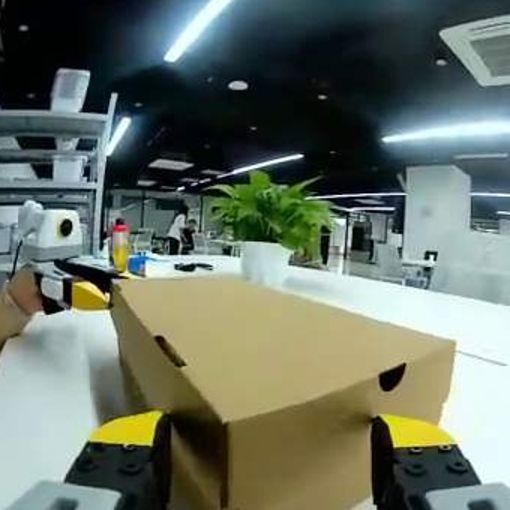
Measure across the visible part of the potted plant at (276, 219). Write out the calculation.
Real size: about 26.8 cm
Edge pixels: (238, 239), (319, 199)
Size in pixels = sqrt((319 - 238)^2 + (239 - 199)^2) = 90 px
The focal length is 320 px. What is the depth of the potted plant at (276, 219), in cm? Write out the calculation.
Distance from the camera = focal length * real size / size in pixels = 320 * 26.8 / 90 = 95.3 cm
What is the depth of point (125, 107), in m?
3.621
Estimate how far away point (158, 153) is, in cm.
535.5
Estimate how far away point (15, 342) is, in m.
0.327
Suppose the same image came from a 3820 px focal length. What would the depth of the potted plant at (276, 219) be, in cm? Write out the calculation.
Distance from the camera = focal length * real size / size in pixels = 3820 * 26.8 / 90 = 1137.5 cm
